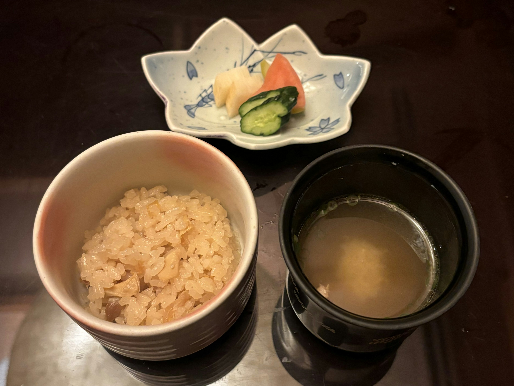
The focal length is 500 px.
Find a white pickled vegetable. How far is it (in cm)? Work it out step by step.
Location: (241, 93)
Endpoints: (226, 111), (257, 75)
Size in pixels = √((257 - 226)² + (111 - 75)²) = 48 px
Actual size ≈ 3.2 cm
Distance from the camera = focal length · actual size / size in pixels = 500 · 3.2 / 48 = 33.3 cm
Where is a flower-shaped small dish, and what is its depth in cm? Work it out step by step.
Location: (240, 51)
Endpoints: (147, 79), (360, 91)
Size in pixels = √((360 - 147)² + (91 - 79)²) = 213 px
Actual size ≈ 14.7 cm
Distance from the camera = focal length · actual size / size in pixels = 500 · 14.7 / 213 = 34.5 cm
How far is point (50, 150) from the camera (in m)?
0.32
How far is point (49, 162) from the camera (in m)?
0.32
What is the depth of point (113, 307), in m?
0.23
